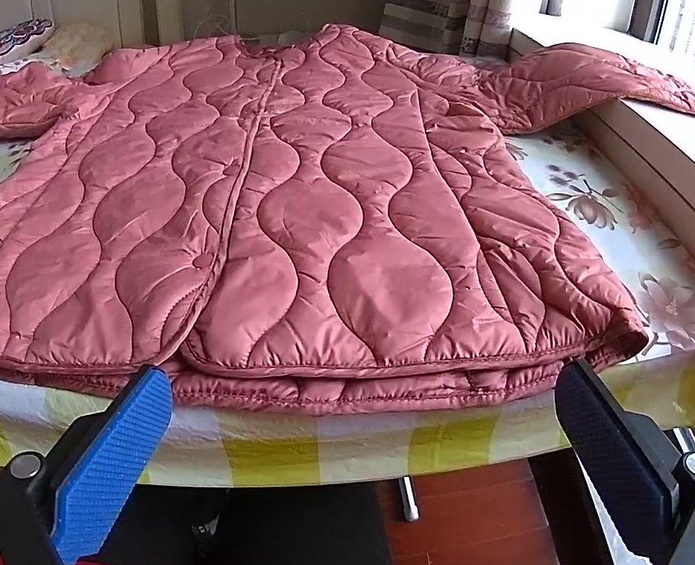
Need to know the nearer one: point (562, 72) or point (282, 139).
point (282, 139)
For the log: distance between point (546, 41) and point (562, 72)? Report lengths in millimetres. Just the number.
177
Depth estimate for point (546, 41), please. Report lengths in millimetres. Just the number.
609
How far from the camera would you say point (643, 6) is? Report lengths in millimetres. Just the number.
760
